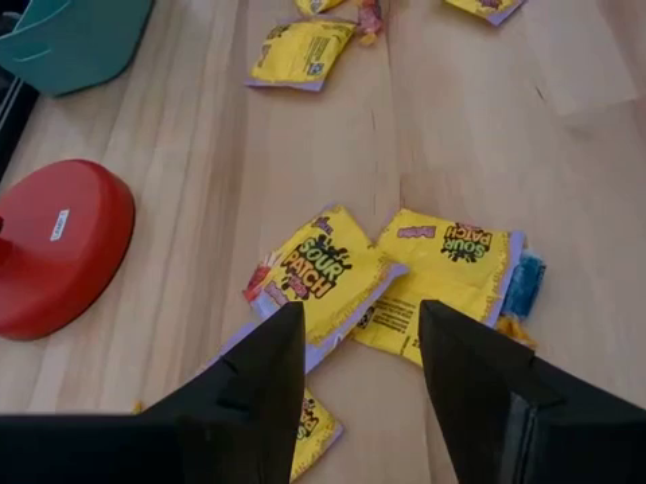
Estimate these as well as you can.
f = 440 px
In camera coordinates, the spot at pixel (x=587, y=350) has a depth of 191 mm.
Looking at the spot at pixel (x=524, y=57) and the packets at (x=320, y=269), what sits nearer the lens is the packets at (x=320, y=269).
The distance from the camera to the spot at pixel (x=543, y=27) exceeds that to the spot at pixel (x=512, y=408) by 220 mm.
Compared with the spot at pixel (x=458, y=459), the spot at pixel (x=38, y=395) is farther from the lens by 197 mm.
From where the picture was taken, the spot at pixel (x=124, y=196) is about 329 mm away.
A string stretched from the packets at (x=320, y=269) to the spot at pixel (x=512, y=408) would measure 175 mm.
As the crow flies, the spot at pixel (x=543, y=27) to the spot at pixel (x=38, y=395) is 408 mm.
